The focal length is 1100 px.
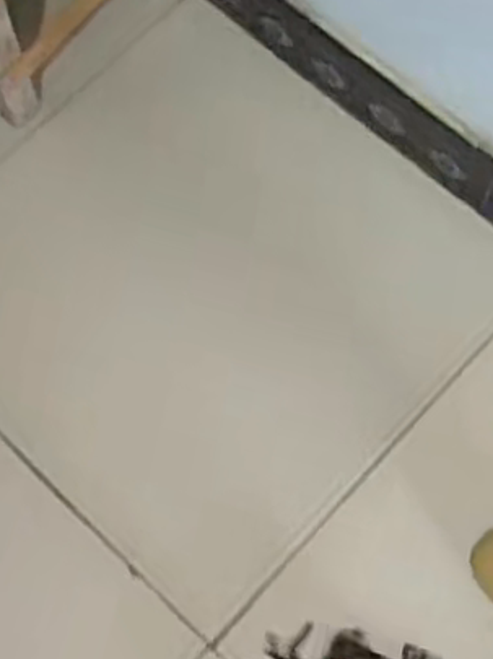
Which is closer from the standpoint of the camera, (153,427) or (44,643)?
(44,643)

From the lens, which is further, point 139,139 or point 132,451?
point 139,139

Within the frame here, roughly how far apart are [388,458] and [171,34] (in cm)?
66.3

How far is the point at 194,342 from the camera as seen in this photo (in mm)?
1461

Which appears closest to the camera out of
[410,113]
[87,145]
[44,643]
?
[44,643]

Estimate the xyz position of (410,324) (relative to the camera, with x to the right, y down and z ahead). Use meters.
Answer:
(0.222, -0.007, 1.491)

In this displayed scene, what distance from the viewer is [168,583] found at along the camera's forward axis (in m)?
1.304

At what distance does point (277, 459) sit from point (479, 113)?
19.34 inches

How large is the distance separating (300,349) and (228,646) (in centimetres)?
40.2

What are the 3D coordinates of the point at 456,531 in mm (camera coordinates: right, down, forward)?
(254, 243, 1353)

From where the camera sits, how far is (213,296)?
4.909ft

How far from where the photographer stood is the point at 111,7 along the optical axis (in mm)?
1551

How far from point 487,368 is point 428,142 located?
0.973 ft

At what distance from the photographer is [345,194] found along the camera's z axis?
1537 mm

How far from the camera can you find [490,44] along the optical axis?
3.872 feet

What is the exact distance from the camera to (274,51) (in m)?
1.543

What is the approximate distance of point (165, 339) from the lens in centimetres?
146.0

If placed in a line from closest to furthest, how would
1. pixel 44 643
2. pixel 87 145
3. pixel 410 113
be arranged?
pixel 44 643, pixel 410 113, pixel 87 145

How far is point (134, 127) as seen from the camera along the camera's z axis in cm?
153.7

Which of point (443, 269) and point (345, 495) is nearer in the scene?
point (345, 495)

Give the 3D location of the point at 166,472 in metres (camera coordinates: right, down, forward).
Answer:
(-0.099, 0.177, 1.378)

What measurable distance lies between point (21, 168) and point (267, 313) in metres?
0.395

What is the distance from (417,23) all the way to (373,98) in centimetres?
18.2
